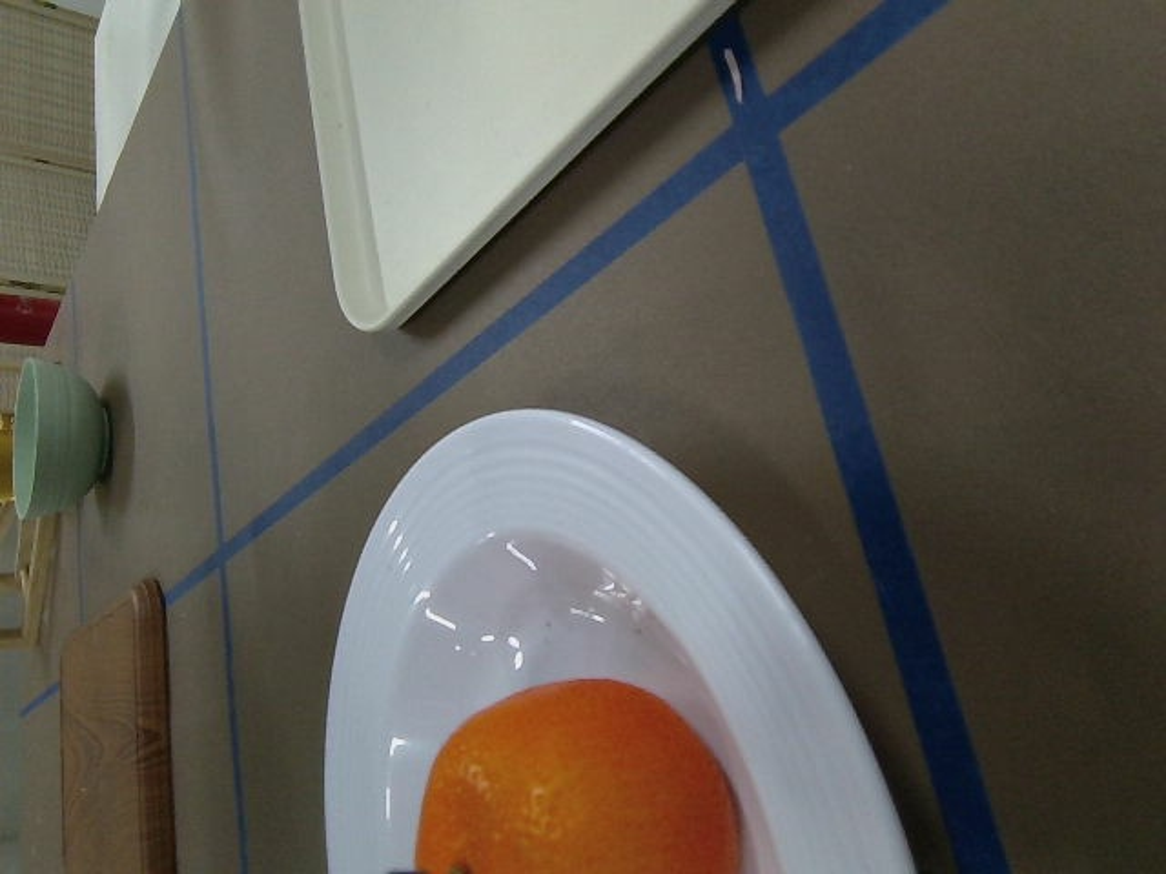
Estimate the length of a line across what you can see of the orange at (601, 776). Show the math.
Real size ≈ 6.4 cm
Edges: (430, 776), (724, 776)
Size in pixels = 724 − 430 = 294 px
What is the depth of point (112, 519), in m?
0.696
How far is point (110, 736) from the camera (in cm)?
60.7
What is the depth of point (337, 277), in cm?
33.7
